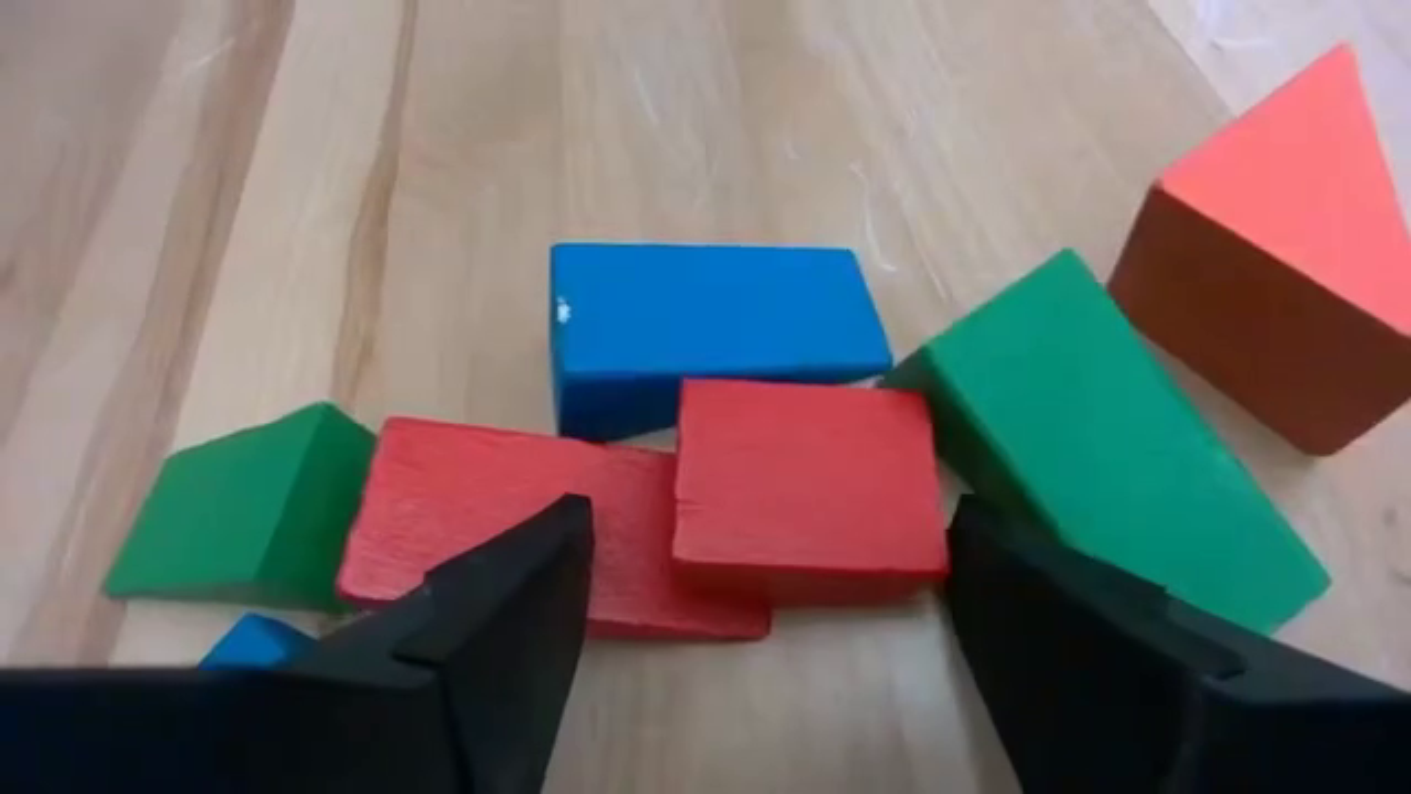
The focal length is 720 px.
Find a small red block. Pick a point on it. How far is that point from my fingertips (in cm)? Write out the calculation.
Where the fingertips would meet: pixel (777, 522), depth ~ 10.9 cm
Small red block: pixel (805, 486), depth ~ 10.1 cm
Forward = object depth - fingertip depth = 10.1 - 10.9 = -0.8 cm
Right of the fingertips ~ 0.3 cm
Down from the fingertips ~ -0.6 cm
Total distance = sqrt(forward**2 + right**2 + down**2) = sqrt((-0.8)**2 + 0.3**2 + (-0.6)**2) = 1.0 cm
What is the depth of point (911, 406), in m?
0.107
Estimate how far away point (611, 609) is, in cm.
10.5
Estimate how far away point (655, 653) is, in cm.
11.7
